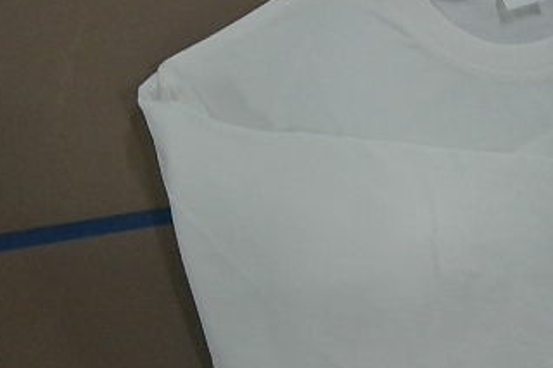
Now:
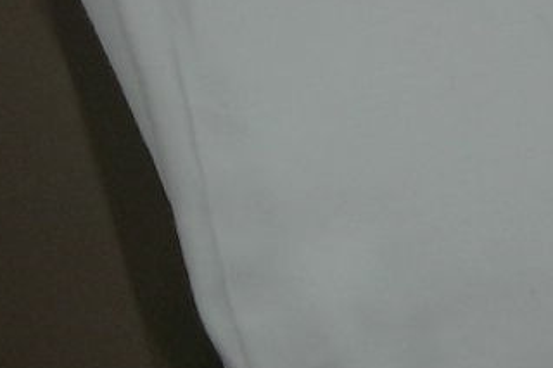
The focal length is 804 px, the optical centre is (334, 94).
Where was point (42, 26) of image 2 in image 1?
[167, 287]
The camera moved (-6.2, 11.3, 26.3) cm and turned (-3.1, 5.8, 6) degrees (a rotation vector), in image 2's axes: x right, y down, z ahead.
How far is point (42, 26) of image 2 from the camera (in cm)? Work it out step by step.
Same point in image 1: (167, 287)
Lens distortion: small
With the camera's turn undone = (167, 287) rotated by (3.1, -5.8, -6) degrees = (102, 267)
Parallax in y = 267 - 26 = 241 px
Pixels from centre = 267 - 94 = 173 px
Depth = (focal length * move down - pixels from centre * move ahead) / parallax = (804 * 11.3 - 173 * 26.3) / 241 = (9085.2 - 4549.9) / 241 = 4535.3 / 241 = 18.8 cm
